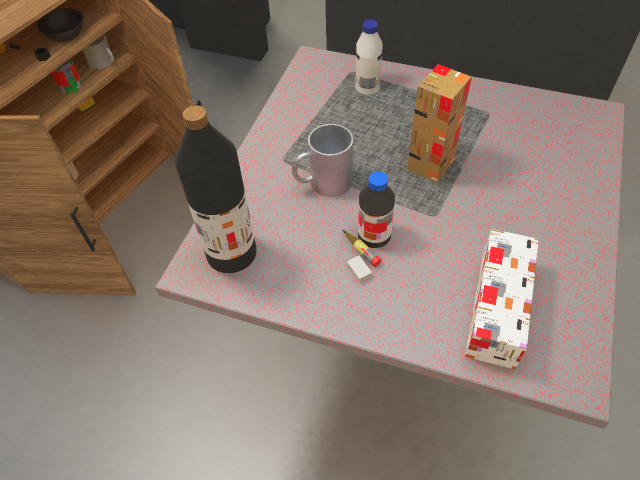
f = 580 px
the bottle near (368, 59) observed depth (meters): 1.16
lens-to-point at (154, 362) distance (meters): 1.81
the point at (313, 187) distance to camera (meters): 1.07
measured depth of the box near (503, 300) (meters): 0.84
sensor-to-point at (127, 152) distance (meters): 2.14
farther from lens, the point at (366, 47) or the block near (359, 269): point at (366, 47)
distance from camera to the point at (301, 375) (meters): 1.77
